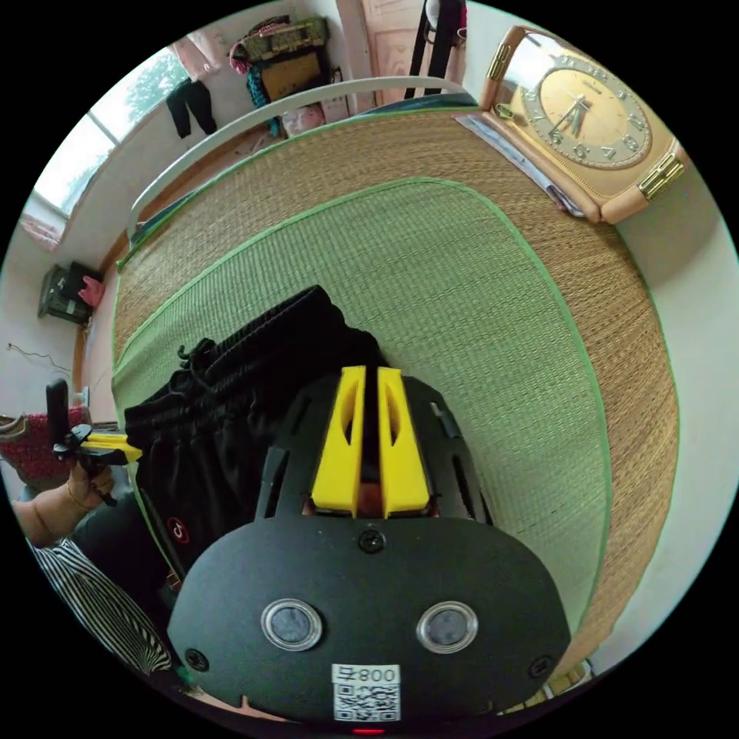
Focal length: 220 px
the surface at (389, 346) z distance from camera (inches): 6.7
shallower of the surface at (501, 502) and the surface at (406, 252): surface at (501, 502)
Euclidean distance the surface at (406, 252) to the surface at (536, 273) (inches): 5.4
